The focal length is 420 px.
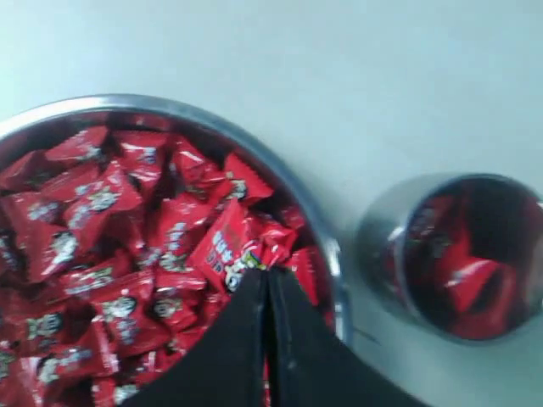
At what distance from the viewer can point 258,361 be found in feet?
0.237

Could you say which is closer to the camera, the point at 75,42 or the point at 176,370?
the point at 176,370

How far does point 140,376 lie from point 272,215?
10.4cm

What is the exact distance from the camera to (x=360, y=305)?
0.237 meters

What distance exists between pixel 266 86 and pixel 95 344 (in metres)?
0.163

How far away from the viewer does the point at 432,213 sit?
0.212 m

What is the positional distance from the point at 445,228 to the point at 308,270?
0.240ft

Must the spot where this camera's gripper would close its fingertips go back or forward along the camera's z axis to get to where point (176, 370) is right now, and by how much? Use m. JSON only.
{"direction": "back", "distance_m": 0.052}

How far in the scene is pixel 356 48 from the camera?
0.804ft

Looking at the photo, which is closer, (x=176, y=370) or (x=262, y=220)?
(x=176, y=370)

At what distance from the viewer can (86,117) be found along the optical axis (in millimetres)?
208

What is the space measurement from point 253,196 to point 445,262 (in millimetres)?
102

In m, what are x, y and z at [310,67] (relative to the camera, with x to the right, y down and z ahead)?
(0.023, -0.069, 0.245)

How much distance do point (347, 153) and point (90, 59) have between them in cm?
15.9

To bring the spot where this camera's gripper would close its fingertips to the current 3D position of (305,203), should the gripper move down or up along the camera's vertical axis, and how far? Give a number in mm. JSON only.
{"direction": "up", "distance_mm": 23}

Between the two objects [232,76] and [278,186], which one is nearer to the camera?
[278,186]

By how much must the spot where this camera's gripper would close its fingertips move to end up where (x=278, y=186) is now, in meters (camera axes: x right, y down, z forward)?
(0.005, -0.032, 0.087)

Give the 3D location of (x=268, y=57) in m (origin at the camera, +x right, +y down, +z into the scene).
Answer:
(-0.001, -0.075, 0.245)

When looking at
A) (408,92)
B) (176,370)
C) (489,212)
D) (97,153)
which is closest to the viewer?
(176,370)

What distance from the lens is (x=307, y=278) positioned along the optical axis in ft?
0.715

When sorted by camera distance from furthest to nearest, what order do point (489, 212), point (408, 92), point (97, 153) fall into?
point (408, 92)
point (97, 153)
point (489, 212)

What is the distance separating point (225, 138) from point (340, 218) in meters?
0.083

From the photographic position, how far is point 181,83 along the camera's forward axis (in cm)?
24.4

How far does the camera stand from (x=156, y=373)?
20.9 cm

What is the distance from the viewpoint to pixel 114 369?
200 millimetres

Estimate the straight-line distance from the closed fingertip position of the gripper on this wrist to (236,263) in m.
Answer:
0.091

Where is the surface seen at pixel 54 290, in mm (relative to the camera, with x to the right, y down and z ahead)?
(-109, 53, 214)
